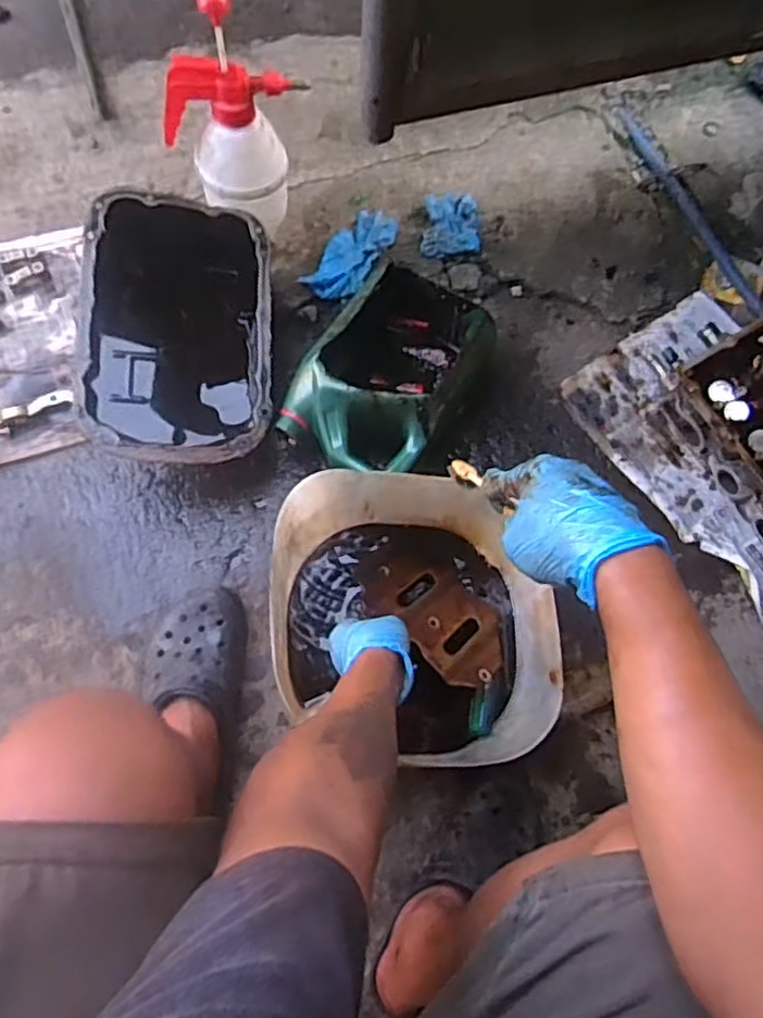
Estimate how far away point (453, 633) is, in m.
0.677
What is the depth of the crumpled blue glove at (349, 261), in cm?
99.4
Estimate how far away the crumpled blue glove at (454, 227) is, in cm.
104.7
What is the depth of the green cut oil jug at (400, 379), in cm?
89.1
